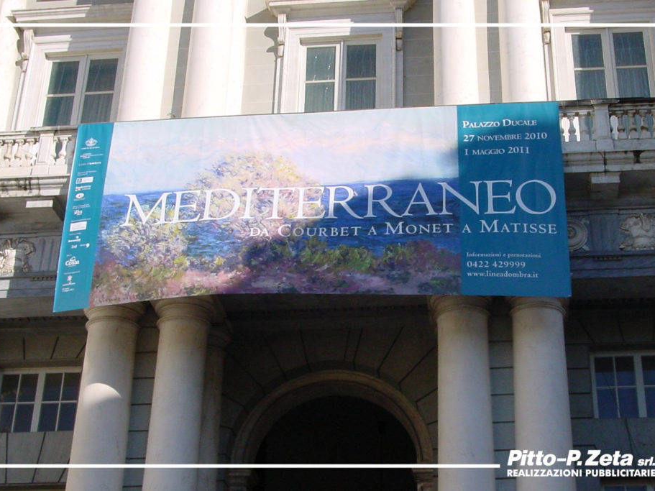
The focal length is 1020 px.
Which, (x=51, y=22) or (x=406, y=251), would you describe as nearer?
(x=406, y=251)

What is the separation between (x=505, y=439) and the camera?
14286 millimetres

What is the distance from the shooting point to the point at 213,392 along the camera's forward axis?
1657 centimetres

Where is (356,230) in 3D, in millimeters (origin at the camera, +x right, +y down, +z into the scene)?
(422, -222, 14923)

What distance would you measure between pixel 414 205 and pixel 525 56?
3711 millimetres

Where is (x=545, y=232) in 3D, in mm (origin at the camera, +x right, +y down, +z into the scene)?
(3107, -185, 14498)

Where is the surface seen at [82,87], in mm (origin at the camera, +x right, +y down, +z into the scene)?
(-4747, -3062, 19664)

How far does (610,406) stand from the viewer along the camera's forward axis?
16493 mm

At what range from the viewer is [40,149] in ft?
56.8

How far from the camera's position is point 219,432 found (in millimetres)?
16966

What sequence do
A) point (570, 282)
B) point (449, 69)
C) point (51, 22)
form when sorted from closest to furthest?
point (570, 282)
point (449, 69)
point (51, 22)

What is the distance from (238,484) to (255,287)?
13.3 ft

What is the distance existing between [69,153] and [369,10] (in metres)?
6.25

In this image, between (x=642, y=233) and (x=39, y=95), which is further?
(x=39, y=95)

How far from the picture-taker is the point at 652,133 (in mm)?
15845

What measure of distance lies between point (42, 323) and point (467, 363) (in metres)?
7.83

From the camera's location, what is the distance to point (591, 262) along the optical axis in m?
15.5

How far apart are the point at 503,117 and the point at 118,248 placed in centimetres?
616

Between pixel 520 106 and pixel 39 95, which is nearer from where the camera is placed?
pixel 520 106

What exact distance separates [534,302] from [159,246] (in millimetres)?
5594

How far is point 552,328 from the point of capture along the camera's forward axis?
14514mm

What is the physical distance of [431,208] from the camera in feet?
49.0

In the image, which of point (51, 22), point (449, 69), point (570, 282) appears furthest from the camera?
point (51, 22)
